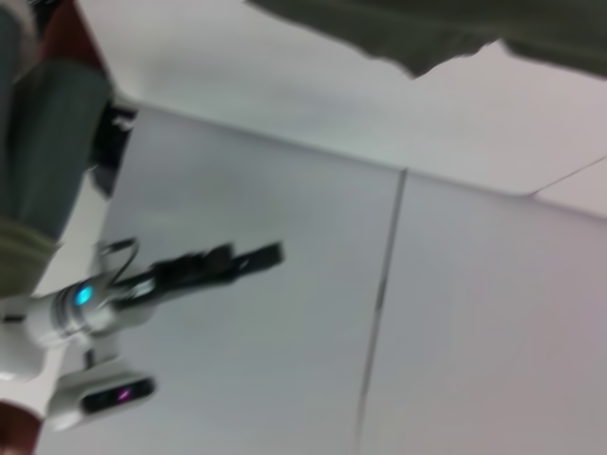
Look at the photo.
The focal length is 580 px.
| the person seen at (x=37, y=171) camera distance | 85.2 cm |
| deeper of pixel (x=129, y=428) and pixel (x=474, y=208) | Pixel (x=474, y=208) |
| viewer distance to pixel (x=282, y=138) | 82.1 cm |
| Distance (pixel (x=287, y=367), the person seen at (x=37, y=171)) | 46.5 cm |
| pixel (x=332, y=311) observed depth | 77.6 cm |
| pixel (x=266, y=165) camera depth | 81.3 cm |
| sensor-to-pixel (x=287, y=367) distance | 75.2 cm |
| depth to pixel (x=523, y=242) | 82.6 cm |
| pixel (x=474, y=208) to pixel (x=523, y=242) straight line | 8.3 cm |
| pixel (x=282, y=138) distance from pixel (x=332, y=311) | 25.3 cm |
